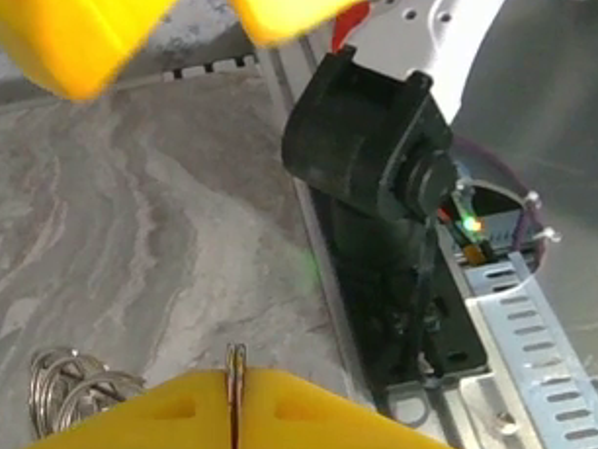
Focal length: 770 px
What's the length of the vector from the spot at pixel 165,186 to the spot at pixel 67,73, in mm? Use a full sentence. The 3D distance between the spot at pixel 165,186 and the spot at pixel 67,73 comes to 469 mm.
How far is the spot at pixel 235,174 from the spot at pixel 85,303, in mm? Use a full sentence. Between the spot at pixel 235,174 and the spot at pixel 85,303, the distance is 149 mm.
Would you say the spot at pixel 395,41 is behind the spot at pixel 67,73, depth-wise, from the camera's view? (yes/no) Yes.
